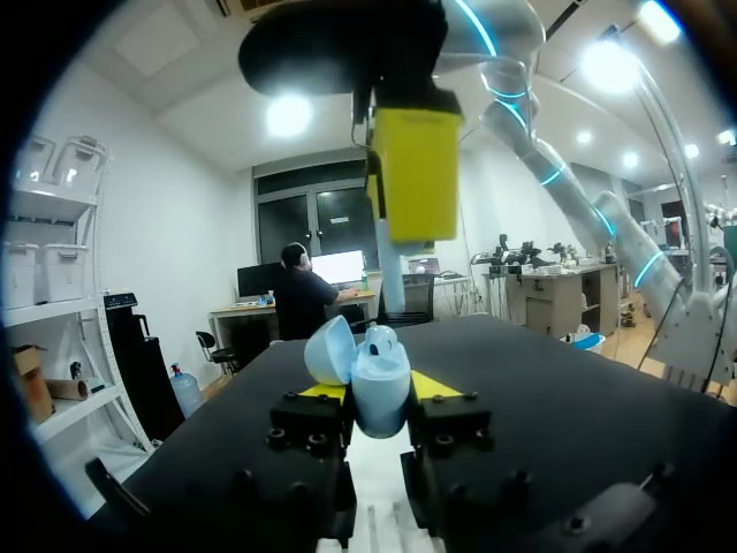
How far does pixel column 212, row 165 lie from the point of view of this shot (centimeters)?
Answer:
Looks like 208.4 cm.
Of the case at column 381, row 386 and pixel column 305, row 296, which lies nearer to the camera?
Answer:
the case at column 381, row 386
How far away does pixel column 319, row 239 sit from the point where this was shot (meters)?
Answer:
It's 2.881 m away.
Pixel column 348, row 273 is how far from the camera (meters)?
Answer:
Approximately 2.373 m.
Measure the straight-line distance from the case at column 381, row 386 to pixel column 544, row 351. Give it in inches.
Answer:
Estimated: 16.1 in.
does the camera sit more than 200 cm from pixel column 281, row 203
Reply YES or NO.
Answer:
YES
